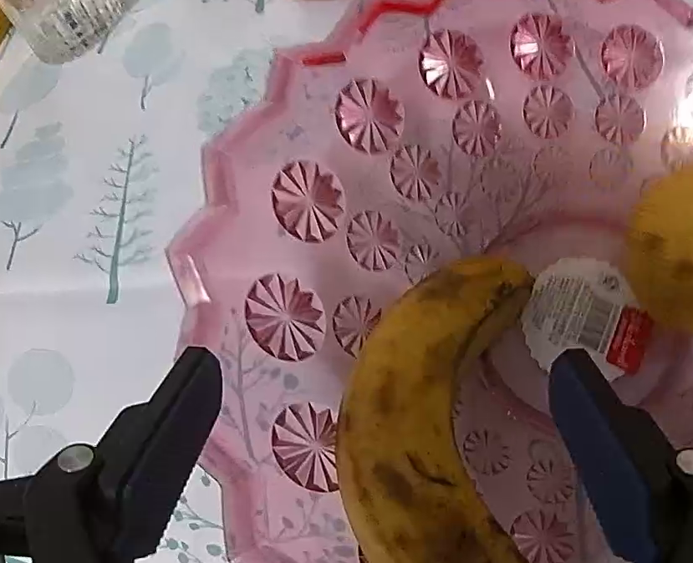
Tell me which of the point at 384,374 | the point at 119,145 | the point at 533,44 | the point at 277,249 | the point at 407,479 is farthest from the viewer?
the point at 119,145

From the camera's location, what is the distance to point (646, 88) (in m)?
0.191

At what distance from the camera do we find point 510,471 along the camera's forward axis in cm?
16.7

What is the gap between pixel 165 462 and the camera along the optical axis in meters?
0.088

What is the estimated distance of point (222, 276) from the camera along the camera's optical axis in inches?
6.08

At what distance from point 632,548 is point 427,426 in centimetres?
7.1

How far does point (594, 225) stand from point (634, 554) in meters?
0.167

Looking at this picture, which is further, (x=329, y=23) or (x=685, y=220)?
(x=329, y=23)

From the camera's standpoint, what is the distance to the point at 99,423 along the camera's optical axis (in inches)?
8.11

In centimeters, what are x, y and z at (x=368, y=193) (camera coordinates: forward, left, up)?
(19.4, -0.8, 3.3)

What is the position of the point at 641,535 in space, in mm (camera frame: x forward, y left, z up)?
(65, -46, -43)

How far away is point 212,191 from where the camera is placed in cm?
15.9

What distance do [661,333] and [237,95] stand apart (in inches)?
9.45

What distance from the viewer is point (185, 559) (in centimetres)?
18.1

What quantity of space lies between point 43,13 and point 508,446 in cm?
36.3

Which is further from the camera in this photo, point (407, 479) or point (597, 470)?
point (407, 479)

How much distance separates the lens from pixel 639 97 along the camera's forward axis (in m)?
0.194

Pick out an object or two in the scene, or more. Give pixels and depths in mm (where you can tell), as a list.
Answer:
- pink glass dish (299, 124)
- label sticker (583, 317): 190 mm
- banana (433, 450): 129 mm
